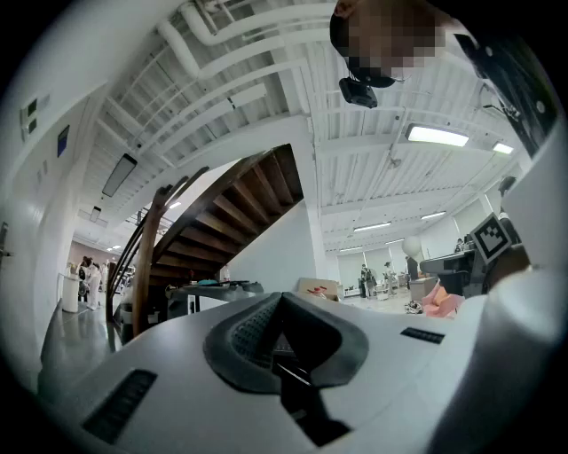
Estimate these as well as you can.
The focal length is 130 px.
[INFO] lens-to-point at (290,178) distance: 1.91 meters
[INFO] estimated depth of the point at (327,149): 1.35 meters
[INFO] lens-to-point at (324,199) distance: 2.61 meters
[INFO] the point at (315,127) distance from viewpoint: 1.02 meters
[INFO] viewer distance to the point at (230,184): 1.27 meters
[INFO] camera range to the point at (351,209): 2.73 meters
